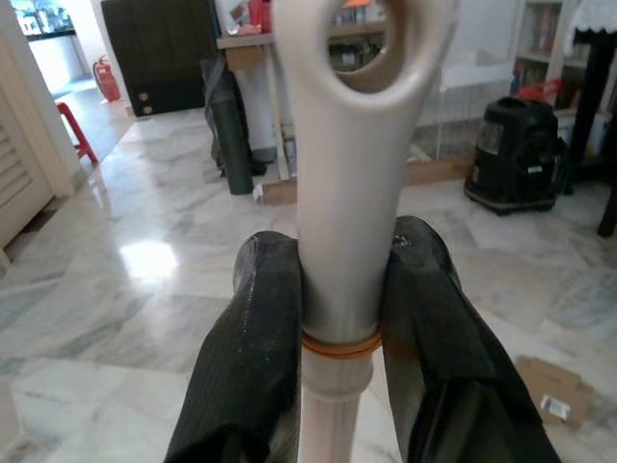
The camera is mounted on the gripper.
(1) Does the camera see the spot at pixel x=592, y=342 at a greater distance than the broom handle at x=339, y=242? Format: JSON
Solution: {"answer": true}
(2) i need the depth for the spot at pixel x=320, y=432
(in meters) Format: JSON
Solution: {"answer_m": 0.118}
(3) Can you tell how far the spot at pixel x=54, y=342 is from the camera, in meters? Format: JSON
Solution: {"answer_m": 1.164}
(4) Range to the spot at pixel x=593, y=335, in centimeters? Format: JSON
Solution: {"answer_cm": 101.0}
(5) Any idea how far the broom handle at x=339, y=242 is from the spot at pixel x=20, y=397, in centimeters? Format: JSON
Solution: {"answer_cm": 127.5}
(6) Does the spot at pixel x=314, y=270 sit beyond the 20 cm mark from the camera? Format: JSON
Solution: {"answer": false}
